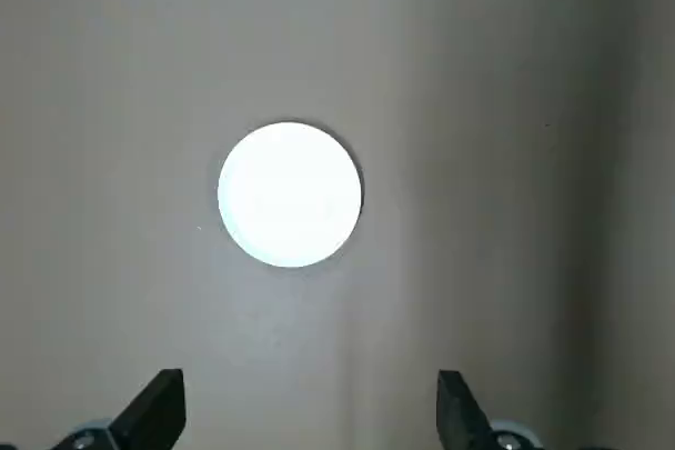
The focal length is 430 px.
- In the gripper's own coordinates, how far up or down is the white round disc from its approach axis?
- 71 mm up.
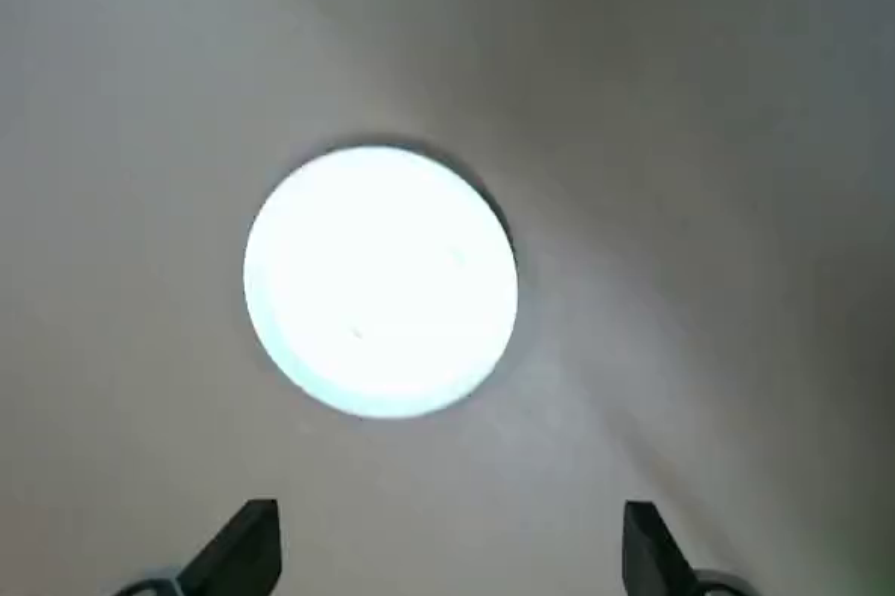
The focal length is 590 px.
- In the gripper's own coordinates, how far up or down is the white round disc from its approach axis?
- 56 mm up.
